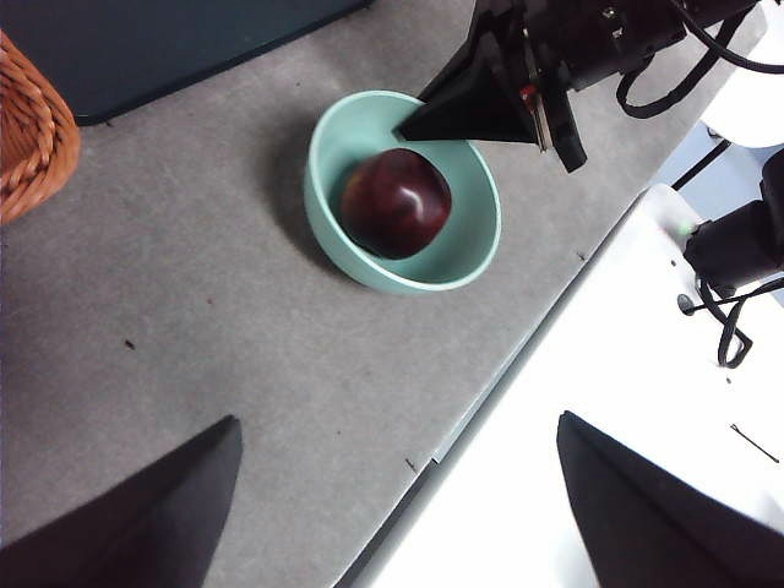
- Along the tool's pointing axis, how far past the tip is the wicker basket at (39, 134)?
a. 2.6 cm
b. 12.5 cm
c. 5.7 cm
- b.
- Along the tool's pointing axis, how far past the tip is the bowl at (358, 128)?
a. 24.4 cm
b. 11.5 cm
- a.
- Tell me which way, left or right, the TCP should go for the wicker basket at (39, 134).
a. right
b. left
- b.
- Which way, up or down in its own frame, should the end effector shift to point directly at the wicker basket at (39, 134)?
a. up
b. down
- a.
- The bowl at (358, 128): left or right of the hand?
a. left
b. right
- a.
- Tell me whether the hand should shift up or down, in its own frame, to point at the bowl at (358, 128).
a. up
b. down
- a.
